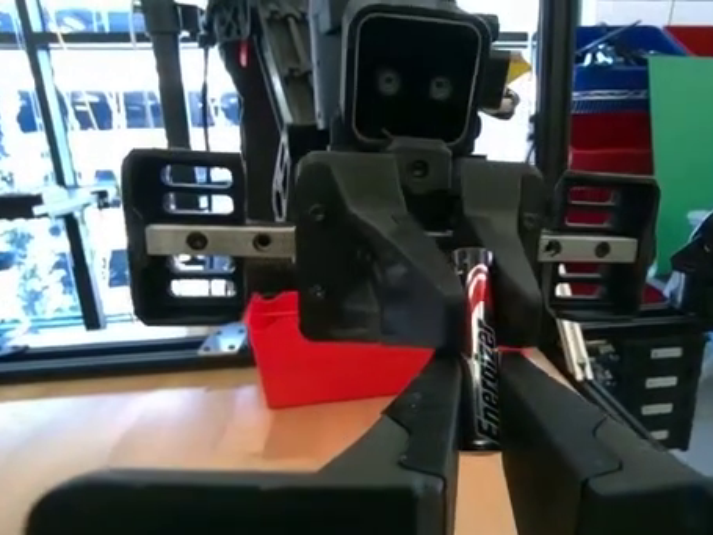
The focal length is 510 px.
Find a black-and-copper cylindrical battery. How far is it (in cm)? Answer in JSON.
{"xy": [470, 259], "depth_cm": 11.0}
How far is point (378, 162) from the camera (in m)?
0.151
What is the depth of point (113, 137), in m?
2.817
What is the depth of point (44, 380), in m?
0.602
